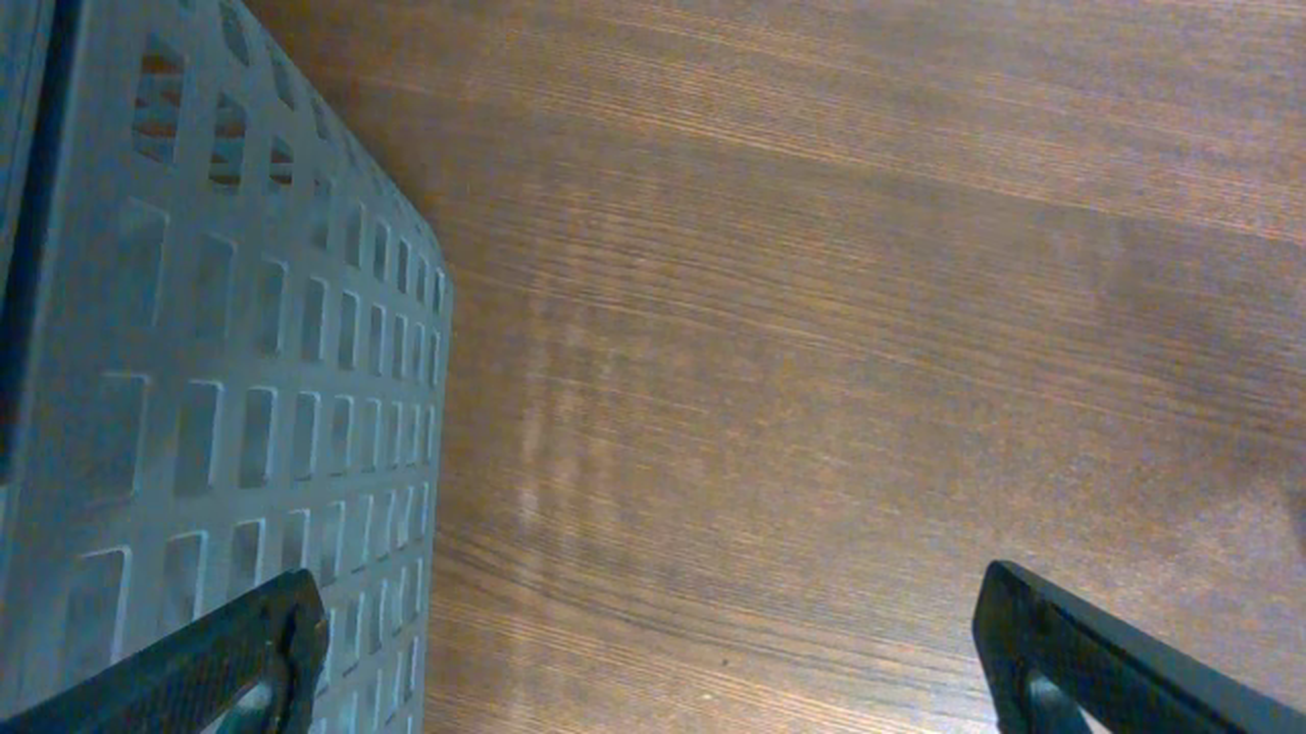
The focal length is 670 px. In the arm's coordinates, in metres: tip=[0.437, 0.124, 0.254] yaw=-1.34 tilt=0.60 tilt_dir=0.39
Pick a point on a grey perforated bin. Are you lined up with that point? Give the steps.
Grey perforated bin: pixel (225, 449)
Spot straight below the gripper: (707, 497)
Gap right in the image ≈ -0.115 m
Gap up in the image ≈ 0.022 m
Image right, in the arm's axes = (cos(yaw), sin(yaw)) = (cos(-1.34), sin(-1.34)) = (0.229, -0.973)
Image up, in the arm's axes = (-sin(yaw), cos(yaw)) = (0.973, 0.229)
Move = gap right × image right + gap up × image up = -0.115 × (0.229, -0.973) + 0.022 × (0.973, 0.229) = (-0.005, 0.117) m
New position = tip + move = (0.437, 0.124) + (-0.005, 0.117) = (0.432, 0.241) m
Length of the move = √((-0.005)² + 0.117²) = 0.117 m
Lined up (within 0.02 m)? 0.117 ≥ 0.02, so no
